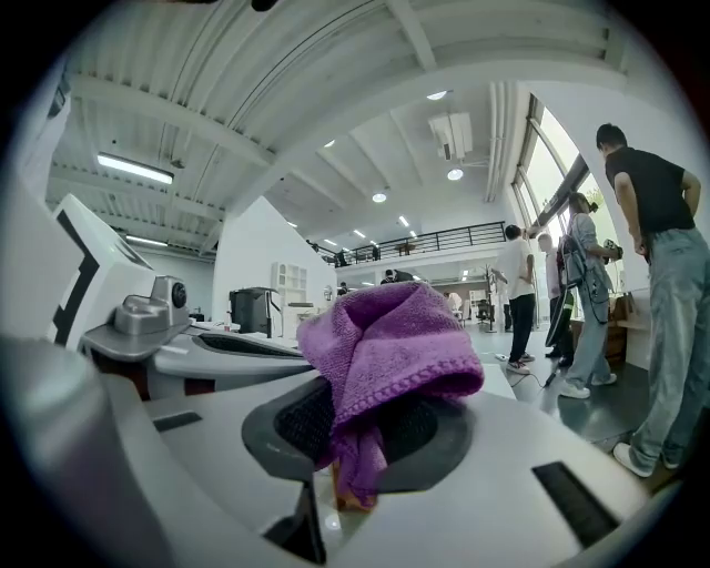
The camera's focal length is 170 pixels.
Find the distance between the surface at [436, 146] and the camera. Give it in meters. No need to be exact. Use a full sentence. The camera sees the surface at [436, 146] at a depth of 4.1m.
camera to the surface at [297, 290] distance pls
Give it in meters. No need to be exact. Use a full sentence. Along the camera's viewing axis, the surface at [297, 290] is 4.6m out.
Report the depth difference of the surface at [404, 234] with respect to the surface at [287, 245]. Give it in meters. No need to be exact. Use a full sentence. Seen from the camera, the surface at [404, 234] lies further off than the surface at [287, 245] by about 2.5m.
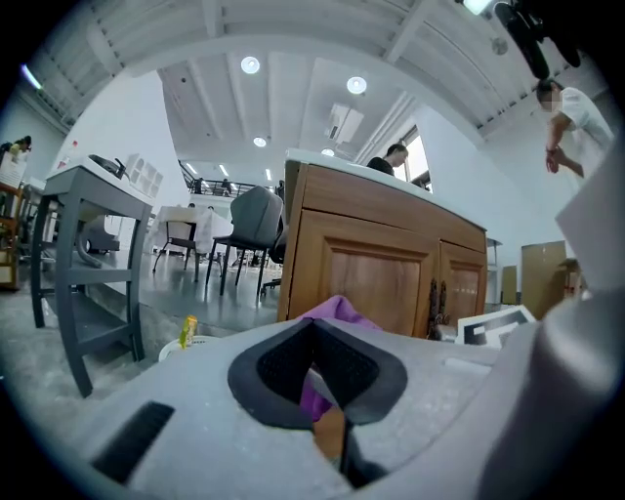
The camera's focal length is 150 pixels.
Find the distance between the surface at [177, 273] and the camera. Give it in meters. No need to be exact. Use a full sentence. The camera sees the surface at [177, 273] at a depth of 1.2m.
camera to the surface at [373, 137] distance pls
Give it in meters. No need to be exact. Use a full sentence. Along the camera's viewing axis, the surface at [373, 137] is 4.2m out.
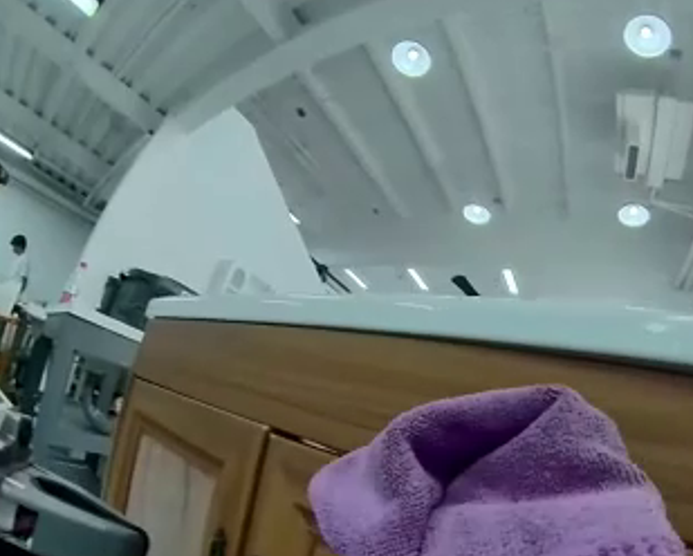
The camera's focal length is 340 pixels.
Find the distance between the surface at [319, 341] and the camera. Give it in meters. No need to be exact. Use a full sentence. The camera sees the surface at [319, 341] at a depth of 0.2m.
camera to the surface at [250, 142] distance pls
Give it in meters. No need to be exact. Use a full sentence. Along the camera's viewing axis, the surface at [250, 142] is 4.7m out.
